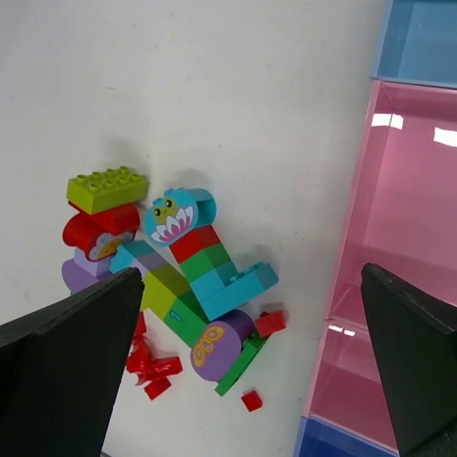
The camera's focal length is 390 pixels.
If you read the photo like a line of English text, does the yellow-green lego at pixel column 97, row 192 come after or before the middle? Before.
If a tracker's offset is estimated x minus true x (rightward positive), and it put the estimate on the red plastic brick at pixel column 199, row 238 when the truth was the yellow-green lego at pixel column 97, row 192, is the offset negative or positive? Positive.
